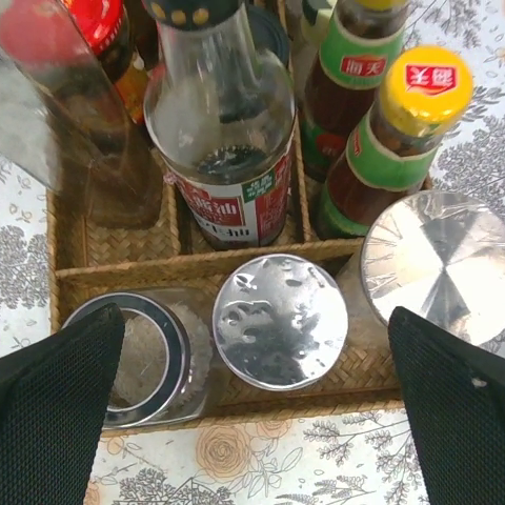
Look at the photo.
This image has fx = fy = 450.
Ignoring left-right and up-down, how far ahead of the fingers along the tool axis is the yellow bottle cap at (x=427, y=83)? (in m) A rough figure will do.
about 0.07 m
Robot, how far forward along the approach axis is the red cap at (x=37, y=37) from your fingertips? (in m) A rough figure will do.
about 0.10 m
